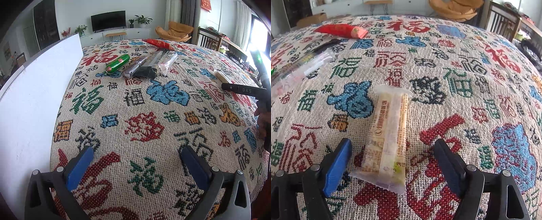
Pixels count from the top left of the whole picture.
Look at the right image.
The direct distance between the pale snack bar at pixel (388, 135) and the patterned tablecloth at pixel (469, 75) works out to 15.0 centimetres.
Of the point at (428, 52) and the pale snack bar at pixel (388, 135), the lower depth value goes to the pale snack bar at pixel (388, 135).
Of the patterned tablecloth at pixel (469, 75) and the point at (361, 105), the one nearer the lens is the point at (361, 105).
